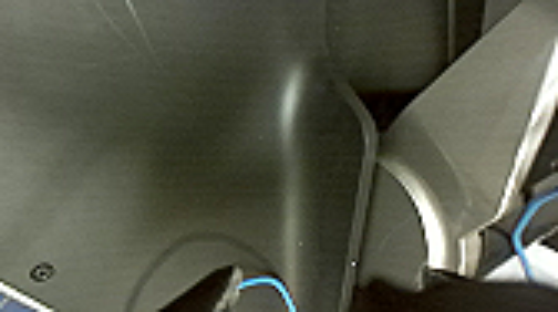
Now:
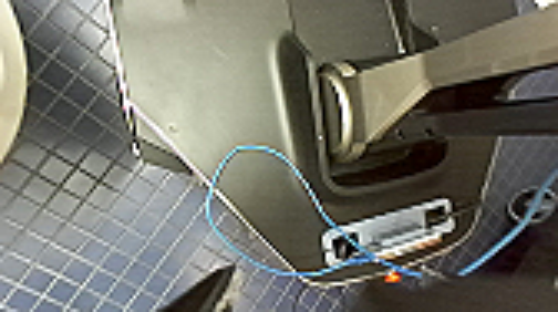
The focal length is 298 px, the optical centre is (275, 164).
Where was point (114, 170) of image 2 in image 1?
out of view
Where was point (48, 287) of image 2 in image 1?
out of view
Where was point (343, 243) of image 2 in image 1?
out of view
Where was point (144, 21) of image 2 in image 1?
out of view
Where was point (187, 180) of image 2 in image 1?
hidden
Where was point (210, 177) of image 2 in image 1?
out of view
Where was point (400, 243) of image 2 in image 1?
out of view
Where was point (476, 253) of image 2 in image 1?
hidden
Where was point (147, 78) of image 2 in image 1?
out of view
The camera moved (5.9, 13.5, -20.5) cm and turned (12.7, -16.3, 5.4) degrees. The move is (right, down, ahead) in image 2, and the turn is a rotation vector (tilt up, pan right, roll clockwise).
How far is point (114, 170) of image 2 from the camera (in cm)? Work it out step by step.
In image 1: out of view, so can't triangulate
Depth by eye: about 62.5 cm
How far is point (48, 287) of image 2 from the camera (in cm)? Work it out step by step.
In image 1: out of view, so can't triangulate
Depth by eye: about 61.2 cm
